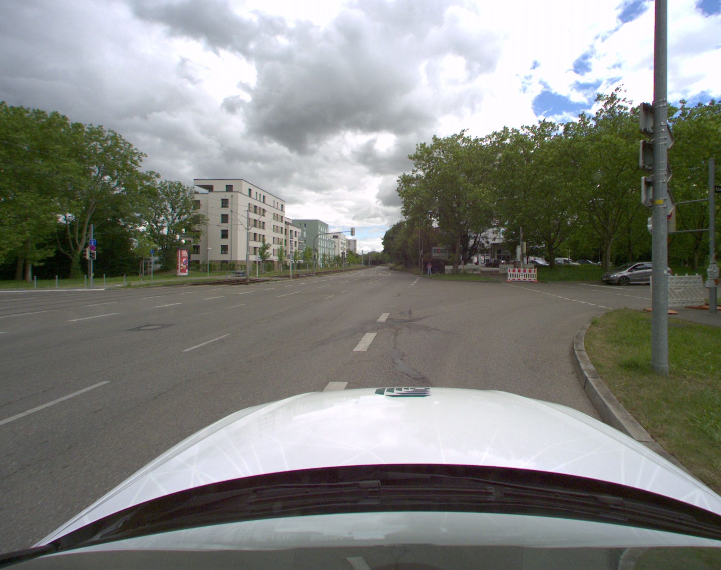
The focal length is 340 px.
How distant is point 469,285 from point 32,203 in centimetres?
3776

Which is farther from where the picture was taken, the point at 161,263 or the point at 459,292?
the point at 161,263

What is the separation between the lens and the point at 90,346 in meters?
7.33

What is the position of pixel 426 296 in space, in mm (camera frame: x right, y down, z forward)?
(3112, 496, 15192)

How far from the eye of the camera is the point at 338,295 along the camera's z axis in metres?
16.4

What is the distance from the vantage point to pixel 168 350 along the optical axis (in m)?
6.64

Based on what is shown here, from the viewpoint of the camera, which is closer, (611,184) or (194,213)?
(611,184)

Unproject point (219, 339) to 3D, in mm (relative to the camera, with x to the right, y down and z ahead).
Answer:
(-2843, 1076, 7441)

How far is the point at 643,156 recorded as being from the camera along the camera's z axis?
380 cm

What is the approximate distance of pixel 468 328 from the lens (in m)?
7.45

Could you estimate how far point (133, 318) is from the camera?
11.0 meters

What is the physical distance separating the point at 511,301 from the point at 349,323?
739 cm

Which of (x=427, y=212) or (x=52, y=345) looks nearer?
(x=52, y=345)

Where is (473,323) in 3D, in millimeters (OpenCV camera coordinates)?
(2861, 935, 8181)

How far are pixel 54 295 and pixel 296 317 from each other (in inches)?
836

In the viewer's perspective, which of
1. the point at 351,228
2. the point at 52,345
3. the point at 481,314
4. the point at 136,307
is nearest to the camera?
the point at 52,345

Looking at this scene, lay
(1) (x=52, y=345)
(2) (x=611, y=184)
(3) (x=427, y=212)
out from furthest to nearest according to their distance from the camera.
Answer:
(3) (x=427, y=212)
(2) (x=611, y=184)
(1) (x=52, y=345)

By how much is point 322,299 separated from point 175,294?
10705 millimetres

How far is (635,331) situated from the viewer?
6.17m

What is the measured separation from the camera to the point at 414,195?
31734mm

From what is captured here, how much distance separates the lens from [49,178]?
128 ft

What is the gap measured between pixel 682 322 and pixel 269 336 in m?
9.03

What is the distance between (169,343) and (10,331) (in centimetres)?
527
